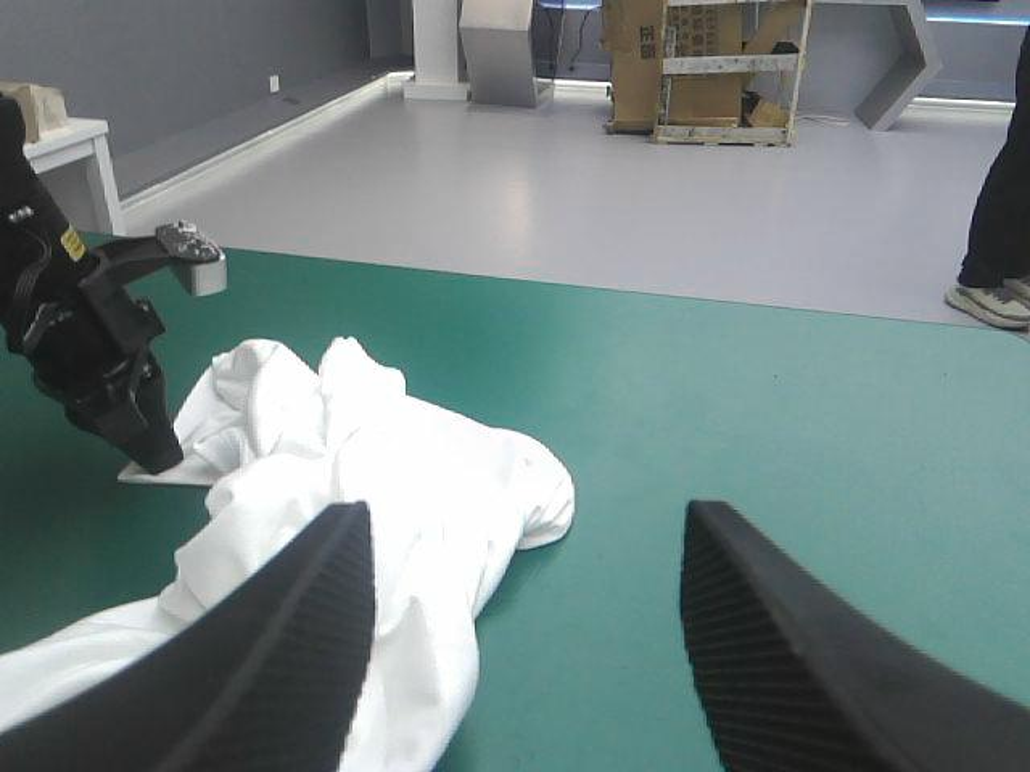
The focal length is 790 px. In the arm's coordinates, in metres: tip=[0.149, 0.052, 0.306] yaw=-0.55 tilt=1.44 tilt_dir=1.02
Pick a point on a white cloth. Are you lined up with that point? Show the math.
White cloth: at (499, 497)
Going straight down, the gripper lands: below the image
Error right in the image ≈ -0.008 m
Error up in the image ≈ 0.283 m
Image right, in the arm's axes = (cos(yaw), sin(yaw)) = (cos(-0.55), sin(-0.55)) = (0.853, -0.523)
Image up, in the arm's axes = (-sin(yaw), cos(yaw)) = (0.523, 0.853)
Move = error right × image right + error up × image up = -0.008 × (0.853, -0.523) + 0.283 × (0.523, 0.853) = (0.141, 0.246) m
New position = tip + move = (0.149, 0.052) + (0.141, 0.246) = (0.290, 0.298) m
Length of the move = √(0.141² + 0.246²) = 0.284 m
Lined up (within 0.02 m)? 0.284 ≥ 0.02, so no
